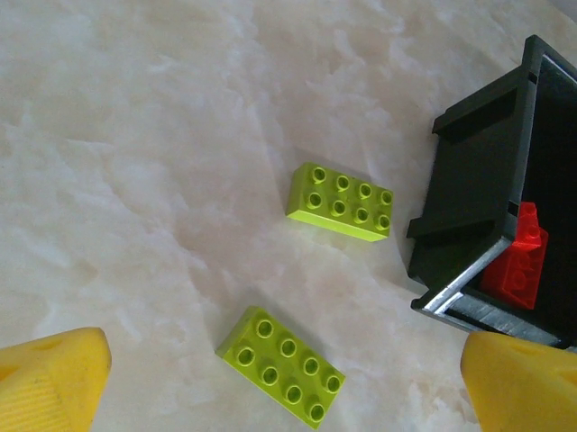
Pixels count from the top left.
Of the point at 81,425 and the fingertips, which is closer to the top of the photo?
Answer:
The fingertips.
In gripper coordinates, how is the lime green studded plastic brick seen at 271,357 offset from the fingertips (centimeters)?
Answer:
0.7 cm left; 7.0 cm down; 6.1 cm forward.
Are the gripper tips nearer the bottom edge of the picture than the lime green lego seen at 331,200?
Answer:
Yes.
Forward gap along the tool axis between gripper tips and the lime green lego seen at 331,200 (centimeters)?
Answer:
12.6 cm.
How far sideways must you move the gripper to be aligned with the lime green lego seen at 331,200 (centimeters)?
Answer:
2.7 cm right.
